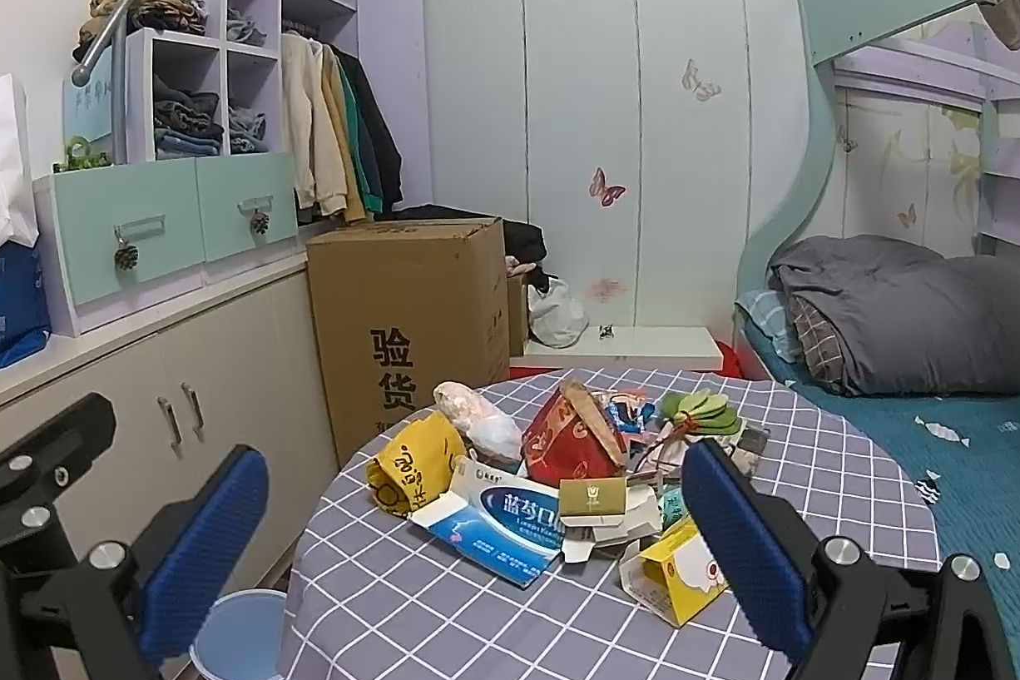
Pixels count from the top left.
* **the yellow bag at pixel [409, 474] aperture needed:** 6 centimeters
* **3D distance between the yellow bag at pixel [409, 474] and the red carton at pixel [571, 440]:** 14 centimeters
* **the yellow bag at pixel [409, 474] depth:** 39 centimeters
